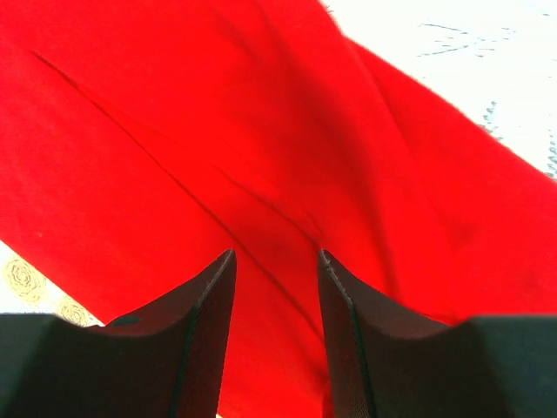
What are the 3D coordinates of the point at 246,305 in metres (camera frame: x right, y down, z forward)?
(-0.019, 0.054, 0.201)

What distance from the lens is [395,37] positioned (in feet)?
0.532

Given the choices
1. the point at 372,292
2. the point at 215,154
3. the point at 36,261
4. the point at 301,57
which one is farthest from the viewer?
the point at 36,261

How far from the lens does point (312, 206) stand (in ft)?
0.585

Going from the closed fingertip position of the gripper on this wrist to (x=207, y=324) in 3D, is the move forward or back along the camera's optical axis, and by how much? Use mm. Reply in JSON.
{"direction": "back", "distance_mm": 57}

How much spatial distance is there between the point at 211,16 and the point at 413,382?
0.563 ft

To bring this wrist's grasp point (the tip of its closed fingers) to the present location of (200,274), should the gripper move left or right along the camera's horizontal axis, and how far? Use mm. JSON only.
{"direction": "left", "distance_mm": 24}

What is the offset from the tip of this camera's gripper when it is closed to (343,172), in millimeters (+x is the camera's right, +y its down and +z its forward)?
(33, -39, 21)

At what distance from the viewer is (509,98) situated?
0.527 ft

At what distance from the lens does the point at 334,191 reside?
0.568 feet

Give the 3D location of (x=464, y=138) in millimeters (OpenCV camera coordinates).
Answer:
(87, -35, 159)

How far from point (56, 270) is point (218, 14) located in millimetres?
185

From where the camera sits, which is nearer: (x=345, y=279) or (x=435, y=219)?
(x=345, y=279)

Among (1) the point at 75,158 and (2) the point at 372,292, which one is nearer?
(2) the point at 372,292

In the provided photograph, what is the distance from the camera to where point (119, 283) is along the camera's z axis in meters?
0.213

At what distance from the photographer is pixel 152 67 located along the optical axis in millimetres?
172

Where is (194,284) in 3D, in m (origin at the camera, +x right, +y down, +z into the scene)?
(-0.025, 0.021, 0.103)

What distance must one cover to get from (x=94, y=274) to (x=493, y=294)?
0.755 feet

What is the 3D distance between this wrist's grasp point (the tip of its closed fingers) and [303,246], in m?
0.041

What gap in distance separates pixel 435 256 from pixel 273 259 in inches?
3.31

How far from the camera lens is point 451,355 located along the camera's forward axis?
40mm

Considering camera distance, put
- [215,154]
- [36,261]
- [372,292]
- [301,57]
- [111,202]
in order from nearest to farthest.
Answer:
[372,292]
[301,57]
[215,154]
[111,202]
[36,261]

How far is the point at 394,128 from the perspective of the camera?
159 millimetres

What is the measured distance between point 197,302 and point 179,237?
11.7 cm

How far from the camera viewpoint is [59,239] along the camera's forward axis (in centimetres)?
21.3

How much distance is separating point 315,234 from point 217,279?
0.284 feet

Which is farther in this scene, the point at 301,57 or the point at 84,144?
the point at 84,144
